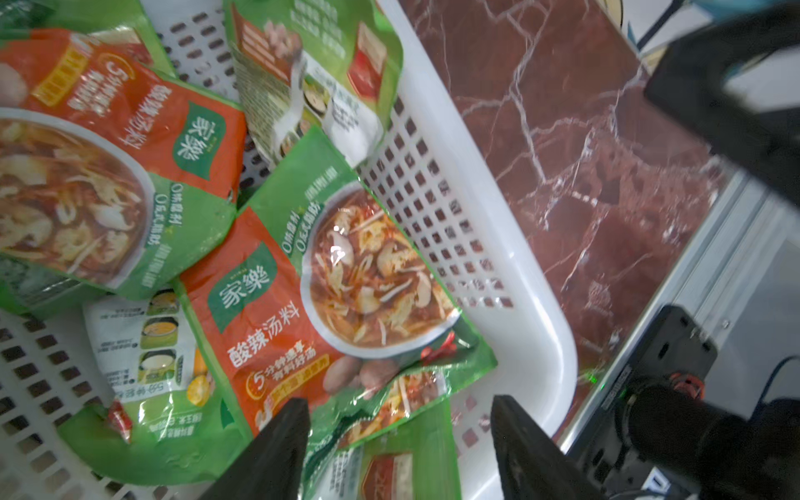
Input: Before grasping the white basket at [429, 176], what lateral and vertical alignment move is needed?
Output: 0.6 in to the right / 2.2 in up
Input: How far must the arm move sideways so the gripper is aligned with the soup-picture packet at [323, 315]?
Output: 1.7 in to the left
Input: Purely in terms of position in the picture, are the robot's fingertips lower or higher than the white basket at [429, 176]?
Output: lower
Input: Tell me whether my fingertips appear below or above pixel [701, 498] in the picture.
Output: above
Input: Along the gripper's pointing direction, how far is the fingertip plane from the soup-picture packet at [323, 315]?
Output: about 2.6 in
